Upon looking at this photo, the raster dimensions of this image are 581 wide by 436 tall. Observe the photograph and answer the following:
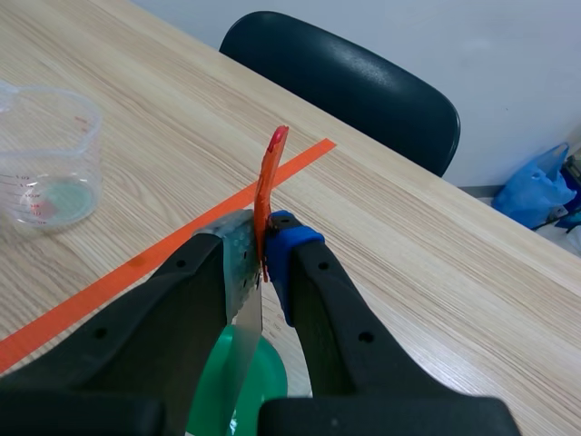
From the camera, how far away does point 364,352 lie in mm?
61

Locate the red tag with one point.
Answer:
(270, 173)

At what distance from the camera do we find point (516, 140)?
4.887 feet

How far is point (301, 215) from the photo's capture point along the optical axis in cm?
37.1

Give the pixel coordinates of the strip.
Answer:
(242, 336)

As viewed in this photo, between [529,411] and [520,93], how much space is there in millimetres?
1343

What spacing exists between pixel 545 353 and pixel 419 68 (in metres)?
0.98

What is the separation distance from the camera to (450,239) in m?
0.40

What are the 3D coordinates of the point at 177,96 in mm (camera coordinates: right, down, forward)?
(-160, -161, 478)

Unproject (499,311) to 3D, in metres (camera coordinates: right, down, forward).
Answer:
(0.198, 0.093, 0.342)

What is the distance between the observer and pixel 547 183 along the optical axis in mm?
1507

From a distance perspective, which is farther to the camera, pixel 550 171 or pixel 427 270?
pixel 550 171

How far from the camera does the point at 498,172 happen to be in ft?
5.39

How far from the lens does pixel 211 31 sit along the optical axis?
845mm

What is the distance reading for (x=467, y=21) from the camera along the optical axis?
1014 mm

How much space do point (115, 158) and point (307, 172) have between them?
21.0 centimetres

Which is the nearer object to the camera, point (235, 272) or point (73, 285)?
point (235, 272)

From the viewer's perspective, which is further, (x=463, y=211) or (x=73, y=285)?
(x=463, y=211)

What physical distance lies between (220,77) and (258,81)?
0.06m
